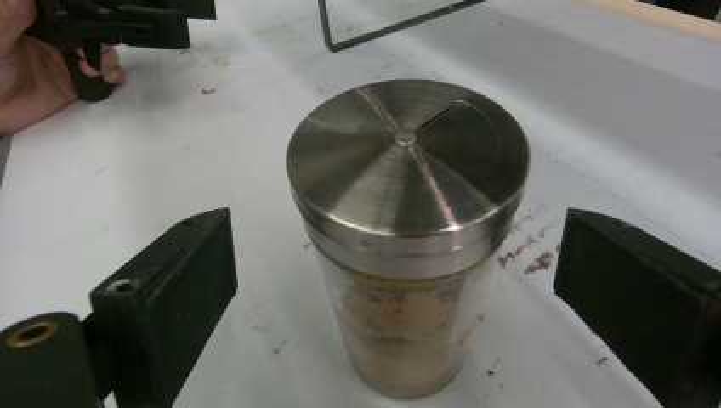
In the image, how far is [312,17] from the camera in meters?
0.39

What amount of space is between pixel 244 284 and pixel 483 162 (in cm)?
13.8

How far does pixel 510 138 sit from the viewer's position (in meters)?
0.07

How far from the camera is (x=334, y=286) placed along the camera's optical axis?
0.290 feet

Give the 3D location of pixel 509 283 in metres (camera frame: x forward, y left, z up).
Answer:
(0.161, -0.066, -0.034)

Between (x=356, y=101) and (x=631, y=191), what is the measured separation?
0.18 metres

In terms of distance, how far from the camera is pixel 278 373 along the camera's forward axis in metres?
0.14

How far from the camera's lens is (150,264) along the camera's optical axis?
0.07 m

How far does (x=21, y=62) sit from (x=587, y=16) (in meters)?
0.47

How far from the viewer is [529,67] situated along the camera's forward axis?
28.4 centimetres

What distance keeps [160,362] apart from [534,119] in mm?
244

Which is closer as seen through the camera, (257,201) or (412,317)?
(412,317)

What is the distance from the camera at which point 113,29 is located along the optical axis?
23.7 centimetres

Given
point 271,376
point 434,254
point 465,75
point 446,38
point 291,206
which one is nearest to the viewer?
point 434,254

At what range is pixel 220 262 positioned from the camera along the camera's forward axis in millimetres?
88

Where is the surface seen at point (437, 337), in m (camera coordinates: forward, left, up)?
(0.094, -0.020, -0.034)

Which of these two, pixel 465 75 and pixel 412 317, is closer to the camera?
pixel 412 317
